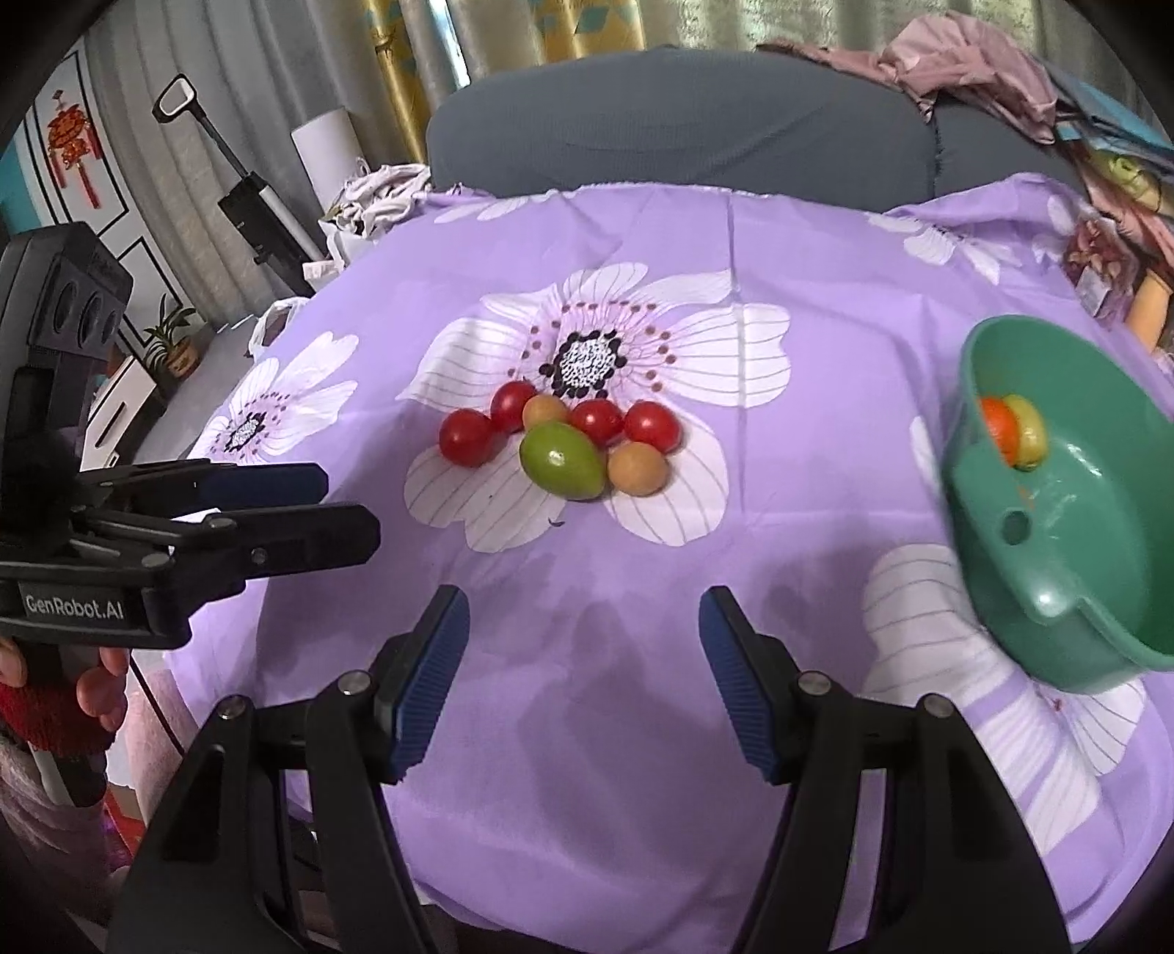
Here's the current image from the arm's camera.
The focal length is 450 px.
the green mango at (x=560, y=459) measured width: 32 mm.
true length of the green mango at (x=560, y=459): 45 mm.
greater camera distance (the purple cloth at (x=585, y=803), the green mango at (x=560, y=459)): The green mango.
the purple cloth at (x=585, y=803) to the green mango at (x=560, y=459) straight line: 142 mm.
